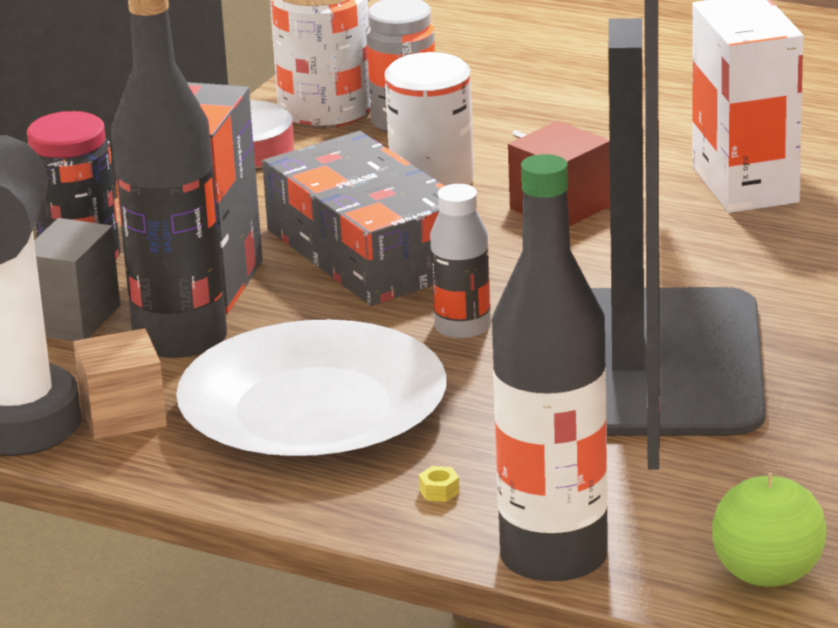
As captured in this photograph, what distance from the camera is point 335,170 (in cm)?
239.9

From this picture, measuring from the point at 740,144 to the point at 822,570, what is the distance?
1.825 ft

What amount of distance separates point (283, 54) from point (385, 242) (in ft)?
1.20

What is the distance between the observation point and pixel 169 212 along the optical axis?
86.76 inches

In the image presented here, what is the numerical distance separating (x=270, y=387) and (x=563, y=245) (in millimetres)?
411

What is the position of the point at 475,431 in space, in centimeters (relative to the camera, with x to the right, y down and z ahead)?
(4.2, 8.8, 214.6)

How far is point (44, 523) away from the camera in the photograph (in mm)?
3656

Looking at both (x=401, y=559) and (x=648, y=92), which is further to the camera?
(x=401, y=559)

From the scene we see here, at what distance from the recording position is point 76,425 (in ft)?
7.11

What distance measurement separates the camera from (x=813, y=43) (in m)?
2.76

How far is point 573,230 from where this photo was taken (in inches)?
95.69

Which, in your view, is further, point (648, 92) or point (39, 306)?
point (39, 306)

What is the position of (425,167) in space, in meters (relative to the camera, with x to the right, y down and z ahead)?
(0.006, -0.128, 2.478)

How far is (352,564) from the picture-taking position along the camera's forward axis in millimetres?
2009

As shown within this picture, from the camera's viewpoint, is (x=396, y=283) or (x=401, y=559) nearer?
(x=401, y=559)

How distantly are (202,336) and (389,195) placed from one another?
207 mm

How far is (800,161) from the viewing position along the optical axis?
2.44 m
